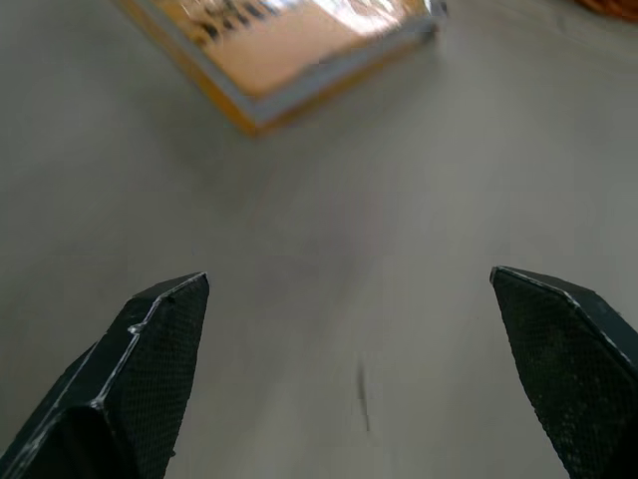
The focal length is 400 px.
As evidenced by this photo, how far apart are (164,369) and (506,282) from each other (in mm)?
80

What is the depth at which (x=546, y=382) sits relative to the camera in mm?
78

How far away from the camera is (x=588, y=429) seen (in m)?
0.07

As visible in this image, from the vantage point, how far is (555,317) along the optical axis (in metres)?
0.08

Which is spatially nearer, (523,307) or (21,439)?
(21,439)

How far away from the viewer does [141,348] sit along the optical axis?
0.218 ft

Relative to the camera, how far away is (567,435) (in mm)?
72

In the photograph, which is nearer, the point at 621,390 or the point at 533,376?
the point at 621,390

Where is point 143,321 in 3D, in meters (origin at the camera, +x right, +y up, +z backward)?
(-0.030, -0.015, -0.069)

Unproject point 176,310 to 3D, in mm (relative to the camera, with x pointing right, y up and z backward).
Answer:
(-29, -15, -82)

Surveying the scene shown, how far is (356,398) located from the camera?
0.440 ft

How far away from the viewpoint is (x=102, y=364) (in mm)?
62

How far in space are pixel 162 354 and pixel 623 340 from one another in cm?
8.0

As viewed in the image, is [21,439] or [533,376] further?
[533,376]

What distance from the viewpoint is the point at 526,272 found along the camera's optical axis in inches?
3.57

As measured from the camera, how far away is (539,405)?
0.266ft

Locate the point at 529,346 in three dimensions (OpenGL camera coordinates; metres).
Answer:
(0.047, -0.023, -0.085)

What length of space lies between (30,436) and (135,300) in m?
0.03

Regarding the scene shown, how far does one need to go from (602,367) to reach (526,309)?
0.076 ft
